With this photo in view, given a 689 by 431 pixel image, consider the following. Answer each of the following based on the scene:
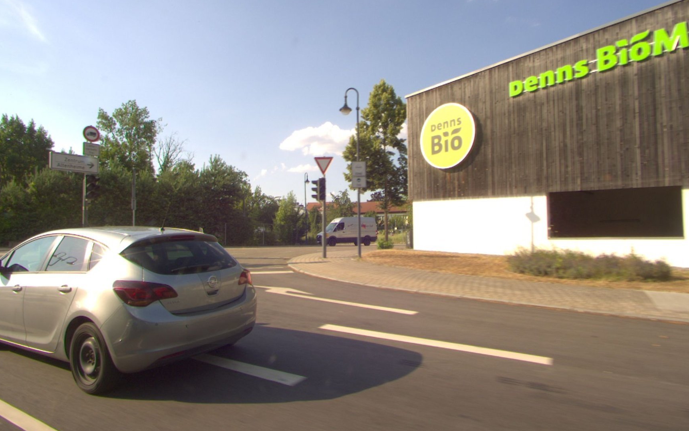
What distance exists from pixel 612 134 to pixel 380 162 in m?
10.9

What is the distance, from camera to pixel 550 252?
13073 mm

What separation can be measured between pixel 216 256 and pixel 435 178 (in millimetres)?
17143

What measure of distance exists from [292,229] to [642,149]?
2854 centimetres

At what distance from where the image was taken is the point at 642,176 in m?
13.7

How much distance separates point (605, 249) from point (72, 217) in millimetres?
34263

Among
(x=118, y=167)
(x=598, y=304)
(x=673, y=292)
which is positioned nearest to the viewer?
(x=598, y=304)

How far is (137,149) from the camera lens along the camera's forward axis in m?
54.1

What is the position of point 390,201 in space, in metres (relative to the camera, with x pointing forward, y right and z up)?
(24.10, 2.81, 0.84)

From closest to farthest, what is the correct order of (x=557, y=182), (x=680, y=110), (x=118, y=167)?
(x=680, y=110)
(x=557, y=182)
(x=118, y=167)

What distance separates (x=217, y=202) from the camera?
34.3 meters

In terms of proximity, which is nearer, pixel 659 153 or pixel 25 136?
pixel 659 153

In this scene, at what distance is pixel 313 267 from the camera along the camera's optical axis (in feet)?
44.2

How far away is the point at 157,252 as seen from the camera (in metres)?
3.55

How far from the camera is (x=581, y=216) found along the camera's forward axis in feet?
68.3

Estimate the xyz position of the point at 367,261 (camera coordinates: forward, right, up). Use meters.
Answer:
(14.69, 0.85, -1.66)

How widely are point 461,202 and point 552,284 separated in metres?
9.61

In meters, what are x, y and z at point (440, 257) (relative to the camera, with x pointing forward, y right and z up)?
(16.41, 3.97, -1.68)

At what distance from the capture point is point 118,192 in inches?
1202

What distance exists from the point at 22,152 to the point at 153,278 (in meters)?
52.6

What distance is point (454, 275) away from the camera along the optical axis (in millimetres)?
11185

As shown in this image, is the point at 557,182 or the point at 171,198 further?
the point at 171,198

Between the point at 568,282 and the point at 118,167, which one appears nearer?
the point at 568,282
